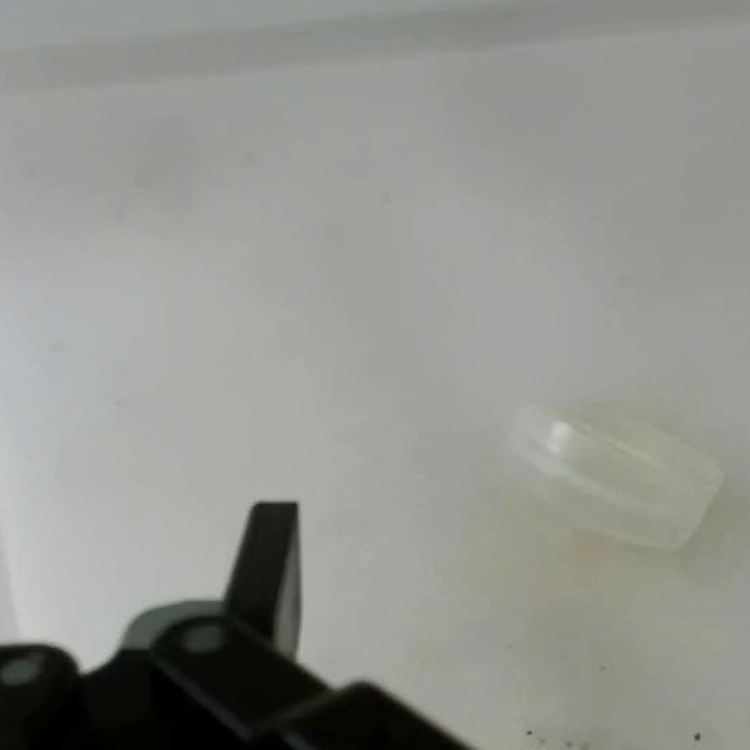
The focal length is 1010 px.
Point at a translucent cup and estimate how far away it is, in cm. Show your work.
Pixel: (619, 478)
Opposite edges: (516, 421), (702, 521)
Apparent span = sqrt((702 - 516)^2 + (521 - 421)^2) = 211 px
True span ≈ 5.2 cm
Distance = focal length * true span / apparent span = 1010 * 5.2 / 211 = 24.9 cm
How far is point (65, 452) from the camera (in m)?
0.24
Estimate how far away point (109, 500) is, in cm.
24.8
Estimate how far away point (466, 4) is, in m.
0.22
